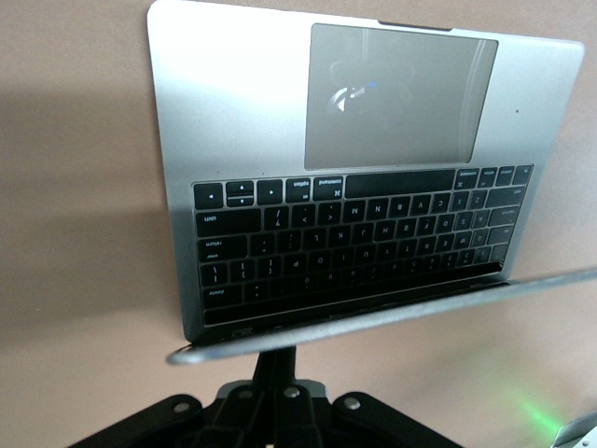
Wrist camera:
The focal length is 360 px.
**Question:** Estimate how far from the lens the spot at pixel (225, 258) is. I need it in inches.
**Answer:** 9.3 in

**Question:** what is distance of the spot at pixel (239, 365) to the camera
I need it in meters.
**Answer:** 0.287 m

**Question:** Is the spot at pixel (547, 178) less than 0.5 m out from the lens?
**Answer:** yes

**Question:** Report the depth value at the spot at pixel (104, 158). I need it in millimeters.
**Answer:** 193 mm

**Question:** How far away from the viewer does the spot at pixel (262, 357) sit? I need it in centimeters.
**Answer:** 14.7 cm

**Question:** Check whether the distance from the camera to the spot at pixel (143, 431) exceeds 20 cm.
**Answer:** no

